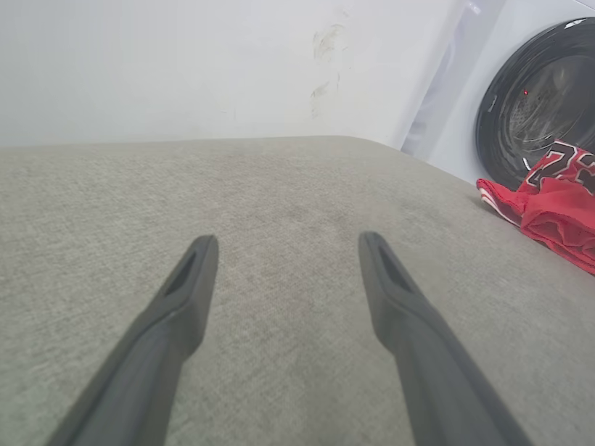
**In the actual world, point (x=572, y=253) is how far from point (x=300, y=259)? A rough figure will do.**
~29 centimetres

**I'd like the distance from the camera to point (x=339, y=236). A rough figure will do.**
~23 centimetres

**What's the range from the camera to point (x=572, y=253)? A rough figure will do.**
~32 centimetres

**Is the distance from the camera to point (x=43, y=196) greater than the distance to point (x=401, y=55)?**
no

**Give me the depth of point (x=342, y=249). A rough figure will do.**
~21 centimetres

**please estimate depth for point (x=300, y=259)
A rough figure will do.**
~19 centimetres

**Taking 10 centimetres as the threshold, is point (x=540, y=307) beyond it from the camera?**
yes

